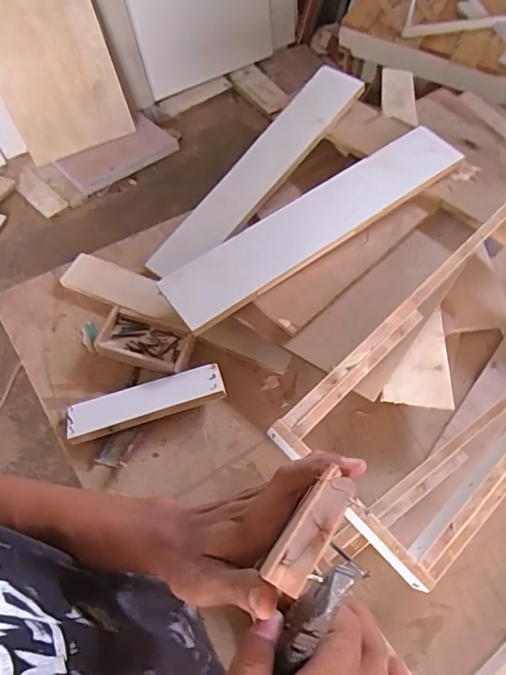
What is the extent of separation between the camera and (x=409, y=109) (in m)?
1.042

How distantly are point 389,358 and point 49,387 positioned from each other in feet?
1.776

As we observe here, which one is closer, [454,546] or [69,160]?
[454,546]

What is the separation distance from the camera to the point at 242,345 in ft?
2.654

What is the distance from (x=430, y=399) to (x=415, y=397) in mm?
24

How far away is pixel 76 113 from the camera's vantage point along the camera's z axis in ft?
5.616

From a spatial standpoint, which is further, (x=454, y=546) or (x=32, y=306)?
(x=32, y=306)

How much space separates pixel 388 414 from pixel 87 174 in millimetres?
1532

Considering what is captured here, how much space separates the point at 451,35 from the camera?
1491mm

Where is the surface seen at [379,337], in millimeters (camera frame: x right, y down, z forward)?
(179, 3, 655)

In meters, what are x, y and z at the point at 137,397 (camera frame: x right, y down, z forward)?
(-0.175, 0.096, 0.751)

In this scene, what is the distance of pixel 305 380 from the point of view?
0.788 meters

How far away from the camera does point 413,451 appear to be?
722 mm

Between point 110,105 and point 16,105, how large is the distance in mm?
286

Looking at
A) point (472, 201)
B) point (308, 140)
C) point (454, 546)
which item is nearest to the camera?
point (454, 546)

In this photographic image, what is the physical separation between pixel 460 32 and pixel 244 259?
1.241 m

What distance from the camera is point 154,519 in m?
0.348

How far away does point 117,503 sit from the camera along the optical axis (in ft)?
1.214

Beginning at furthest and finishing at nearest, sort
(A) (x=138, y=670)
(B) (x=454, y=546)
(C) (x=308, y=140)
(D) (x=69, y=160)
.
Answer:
(D) (x=69, y=160)
(C) (x=308, y=140)
(B) (x=454, y=546)
(A) (x=138, y=670)

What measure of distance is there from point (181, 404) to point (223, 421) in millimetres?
73

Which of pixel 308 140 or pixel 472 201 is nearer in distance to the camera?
pixel 472 201

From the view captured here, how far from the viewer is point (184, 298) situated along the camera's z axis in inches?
30.15

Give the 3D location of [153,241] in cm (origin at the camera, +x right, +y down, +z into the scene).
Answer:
(-17.9, -17.3, 91.9)
